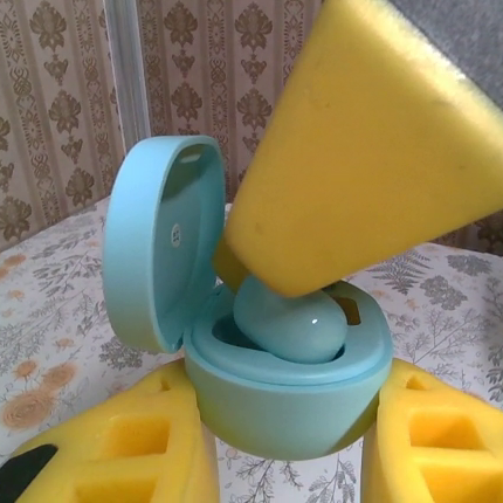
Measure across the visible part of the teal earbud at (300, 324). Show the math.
Physical span ≈ 2.0 cm
Endpoints: (233, 309), (345, 335)
Apparent span = √((345 − 233)² + (335 − 309)²) = 115 px
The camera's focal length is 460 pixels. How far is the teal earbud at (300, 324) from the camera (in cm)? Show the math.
Depth = focal length × physical span ÷ apparent span = 460 × 2.0 ÷ 115 = 8.0 cm
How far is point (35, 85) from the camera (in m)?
0.708
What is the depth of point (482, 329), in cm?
52.1
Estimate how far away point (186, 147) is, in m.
0.083
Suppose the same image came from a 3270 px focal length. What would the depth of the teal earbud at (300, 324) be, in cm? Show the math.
Depth = focal length × physical span ÷ apparent span = 3270 × 2.0 ÷ 115 = 56.9 cm
